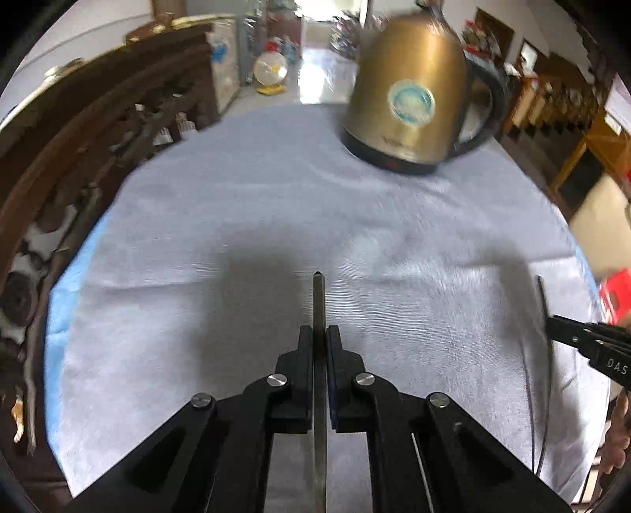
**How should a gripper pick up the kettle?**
By its black handle, keeping it upright.

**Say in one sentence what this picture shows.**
A black gripper holds a thin stick above a grey cloth-covered surface in a home, with a metallic kettle towards the back.

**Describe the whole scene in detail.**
A black two-fingered gripper holds a thin, upright stick over a surface covered with a grey cloth, with blue showing at its edges. A gold-coloured electric kettle with a black handle stands towards the back, and carved dark wood runs along the left. On the right, part of another black tool and someone's fingers are visible, with a cluttered room behind.

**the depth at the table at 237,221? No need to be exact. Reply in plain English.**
The table at 237,221 lies at roughly 240 millimetres from the camera.

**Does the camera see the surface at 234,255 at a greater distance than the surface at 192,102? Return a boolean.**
false

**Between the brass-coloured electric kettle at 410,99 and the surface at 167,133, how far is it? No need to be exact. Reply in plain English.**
The 3D distance between the surface at 167,133 and the brass-coloured electric kettle at 410,99 comes to 436 millimetres.

